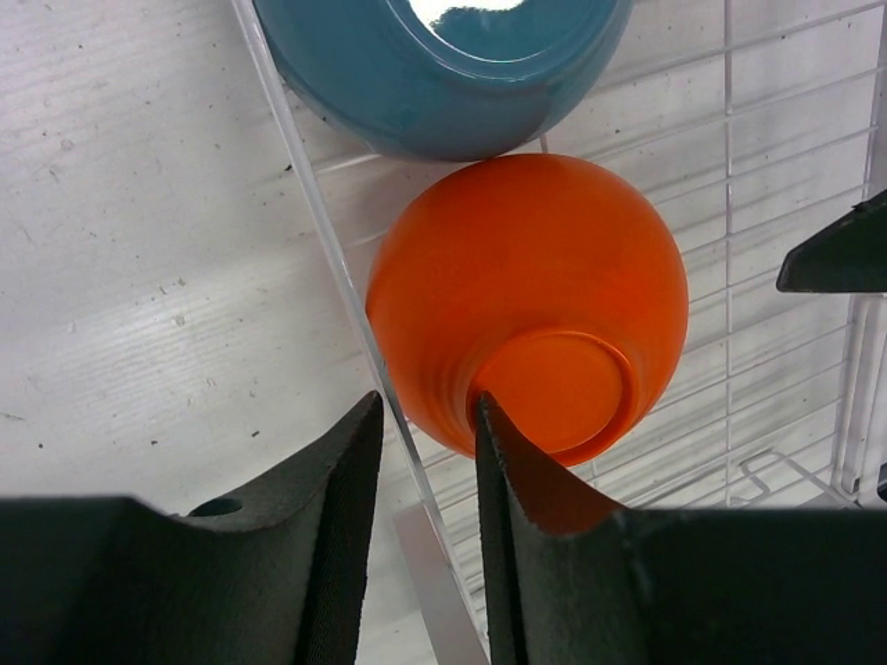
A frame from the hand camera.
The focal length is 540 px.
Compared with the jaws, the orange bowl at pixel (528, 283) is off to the right.
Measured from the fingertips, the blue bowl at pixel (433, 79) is 8.9 cm away.
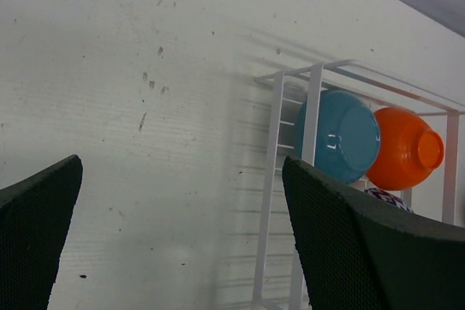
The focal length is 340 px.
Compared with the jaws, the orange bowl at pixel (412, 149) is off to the right.
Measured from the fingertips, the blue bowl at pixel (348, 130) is 27.0 cm away.
